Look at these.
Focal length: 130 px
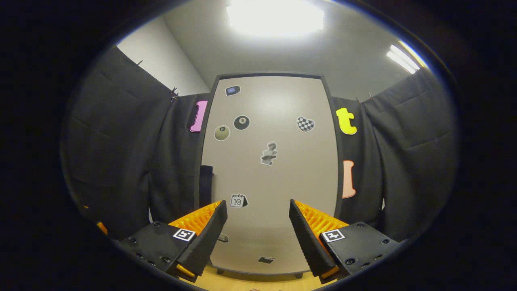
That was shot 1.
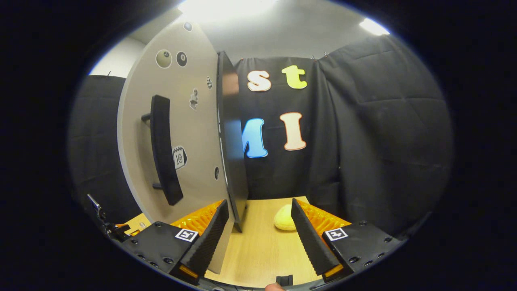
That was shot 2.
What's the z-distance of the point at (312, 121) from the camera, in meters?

0.878 metres.

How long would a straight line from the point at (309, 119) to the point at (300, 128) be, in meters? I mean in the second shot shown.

0.106 metres.

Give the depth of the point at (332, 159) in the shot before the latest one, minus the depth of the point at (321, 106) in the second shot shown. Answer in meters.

-0.561 metres.

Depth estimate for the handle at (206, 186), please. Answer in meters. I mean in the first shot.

0.286 metres.

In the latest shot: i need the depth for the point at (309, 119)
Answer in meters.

0.875 metres.

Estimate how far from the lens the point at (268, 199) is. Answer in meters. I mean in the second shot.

0.906 metres.

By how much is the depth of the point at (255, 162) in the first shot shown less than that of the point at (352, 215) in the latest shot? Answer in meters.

0.287 metres.

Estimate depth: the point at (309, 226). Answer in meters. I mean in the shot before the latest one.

0.083 metres.

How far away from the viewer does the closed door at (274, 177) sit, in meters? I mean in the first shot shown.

0.287 metres.

